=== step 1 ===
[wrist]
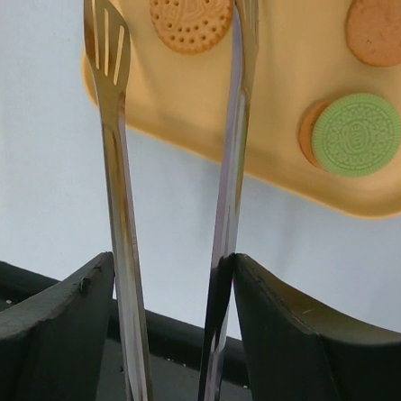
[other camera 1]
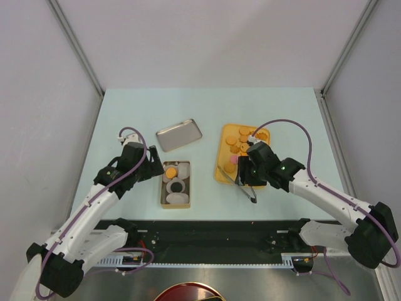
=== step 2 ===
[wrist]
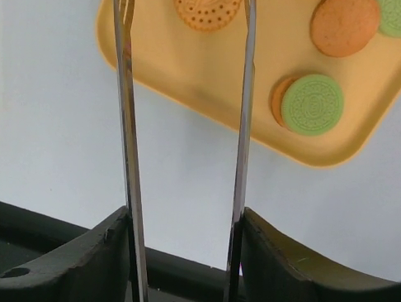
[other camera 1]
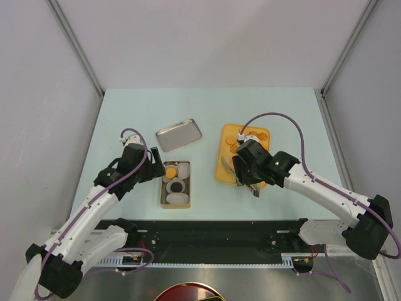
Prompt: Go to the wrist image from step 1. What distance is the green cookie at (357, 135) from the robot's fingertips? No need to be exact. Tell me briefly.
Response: Roughly 5 in.

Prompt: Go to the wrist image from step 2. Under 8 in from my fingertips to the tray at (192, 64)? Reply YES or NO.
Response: YES

